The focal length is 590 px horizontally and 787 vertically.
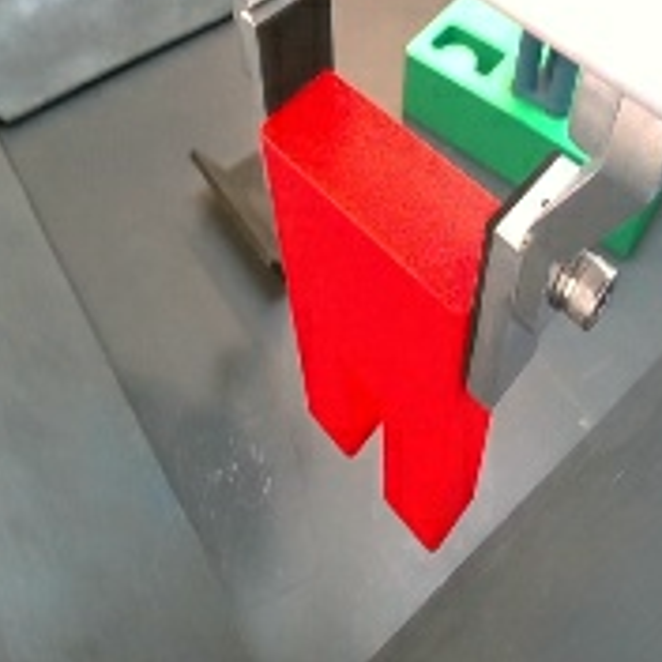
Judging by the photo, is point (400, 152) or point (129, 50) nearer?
point (400, 152)

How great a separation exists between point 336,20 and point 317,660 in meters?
0.506

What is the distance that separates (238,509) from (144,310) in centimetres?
15.4

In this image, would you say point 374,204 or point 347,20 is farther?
point 347,20

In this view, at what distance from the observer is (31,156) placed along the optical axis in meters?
0.554

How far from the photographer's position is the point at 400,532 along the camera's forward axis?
1.191 ft

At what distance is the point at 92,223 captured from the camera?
1.667ft

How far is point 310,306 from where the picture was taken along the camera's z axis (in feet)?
0.569

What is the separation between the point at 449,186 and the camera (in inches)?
5.23

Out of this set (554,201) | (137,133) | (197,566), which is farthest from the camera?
(137,133)

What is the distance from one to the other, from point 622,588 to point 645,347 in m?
0.212

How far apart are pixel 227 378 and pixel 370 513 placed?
129 mm

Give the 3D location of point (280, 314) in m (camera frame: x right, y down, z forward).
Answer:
(-0.038, -0.009, 0.452)

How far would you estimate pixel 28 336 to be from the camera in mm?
390

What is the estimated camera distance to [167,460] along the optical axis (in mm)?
395

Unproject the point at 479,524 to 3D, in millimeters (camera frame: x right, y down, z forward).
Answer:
(94, 92, 363)

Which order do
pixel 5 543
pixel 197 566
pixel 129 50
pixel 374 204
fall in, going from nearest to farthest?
pixel 374 204 < pixel 5 543 < pixel 197 566 < pixel 129 50

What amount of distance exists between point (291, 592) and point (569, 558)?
0.160 metres

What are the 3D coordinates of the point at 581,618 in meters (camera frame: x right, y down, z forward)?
(0.113, 0.097, 0.254)

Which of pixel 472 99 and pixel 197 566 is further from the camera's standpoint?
pixel 472 99

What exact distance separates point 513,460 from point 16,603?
11.38 inches

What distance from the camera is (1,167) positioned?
522mm

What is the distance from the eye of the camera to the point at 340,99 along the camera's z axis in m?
0.150
